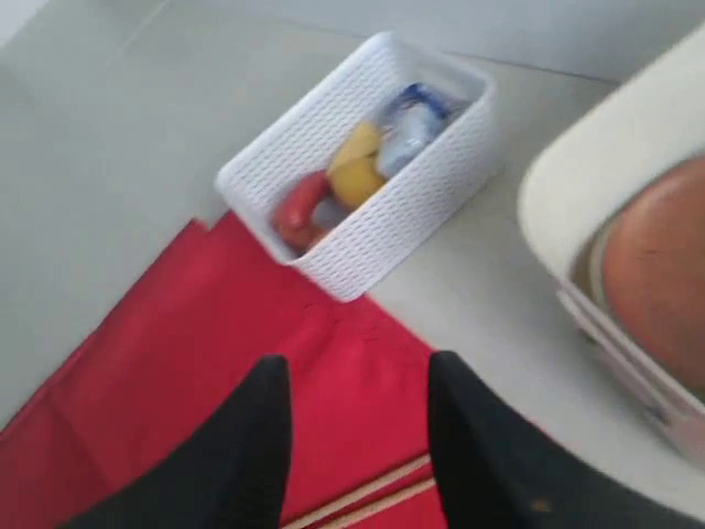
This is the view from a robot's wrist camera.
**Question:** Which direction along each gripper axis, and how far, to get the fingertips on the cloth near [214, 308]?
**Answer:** 12.6 centimetres left, 16.4 centimetres down, 36.1 centimetres forward

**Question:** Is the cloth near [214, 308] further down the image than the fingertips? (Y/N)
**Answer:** N

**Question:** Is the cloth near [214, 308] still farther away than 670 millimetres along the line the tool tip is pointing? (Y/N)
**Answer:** N

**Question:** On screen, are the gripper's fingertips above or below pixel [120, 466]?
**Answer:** above

